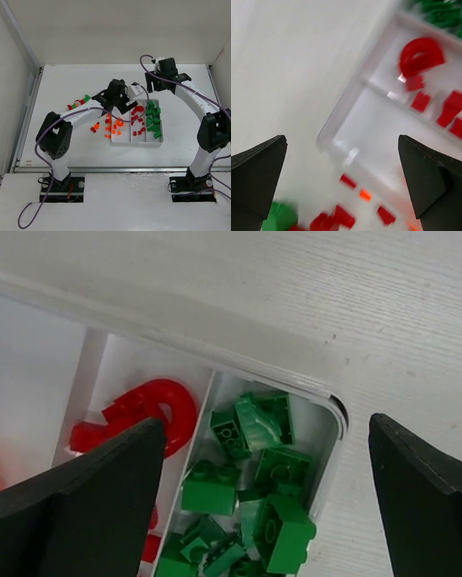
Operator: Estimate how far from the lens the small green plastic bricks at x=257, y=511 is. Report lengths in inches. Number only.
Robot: 10
